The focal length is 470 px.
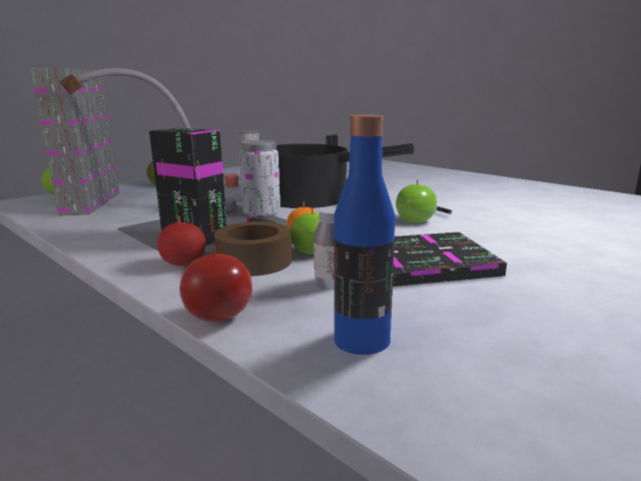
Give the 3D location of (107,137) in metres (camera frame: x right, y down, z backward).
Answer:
(-0.484, -0.234, -1.112)

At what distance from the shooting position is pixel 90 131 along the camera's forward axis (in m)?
1.02

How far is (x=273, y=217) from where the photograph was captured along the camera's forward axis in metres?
0.96

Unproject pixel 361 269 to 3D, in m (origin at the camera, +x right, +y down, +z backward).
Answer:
(0.038, 0.027, -0.445)

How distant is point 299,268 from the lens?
0.70 metres

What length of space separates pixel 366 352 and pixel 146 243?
1.618 ft

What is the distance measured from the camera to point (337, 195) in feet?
3.46

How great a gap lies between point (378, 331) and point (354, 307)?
0.121 feet

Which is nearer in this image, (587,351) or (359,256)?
(359,256)

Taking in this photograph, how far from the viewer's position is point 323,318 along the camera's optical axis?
55.1 cm

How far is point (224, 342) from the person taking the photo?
0.50 meters

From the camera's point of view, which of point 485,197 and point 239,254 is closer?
point 239,254

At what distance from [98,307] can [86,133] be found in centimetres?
193.4

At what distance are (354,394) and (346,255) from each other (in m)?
0.13

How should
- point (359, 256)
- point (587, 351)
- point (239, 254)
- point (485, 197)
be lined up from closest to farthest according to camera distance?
point (359, 256) < point (587, 351) < point (239, 254) < point (485, 197)

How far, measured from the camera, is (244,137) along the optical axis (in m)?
1.26

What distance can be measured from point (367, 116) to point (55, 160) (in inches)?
30.45

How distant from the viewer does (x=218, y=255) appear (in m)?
0.54

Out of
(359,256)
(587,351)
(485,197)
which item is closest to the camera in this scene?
(359,256)

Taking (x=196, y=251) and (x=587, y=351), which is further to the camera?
(x=196, y=251)

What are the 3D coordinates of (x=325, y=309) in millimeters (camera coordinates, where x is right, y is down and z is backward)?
(6, 83, -572)

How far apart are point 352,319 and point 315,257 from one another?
0.17 meters

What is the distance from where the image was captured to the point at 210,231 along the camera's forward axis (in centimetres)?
79.8
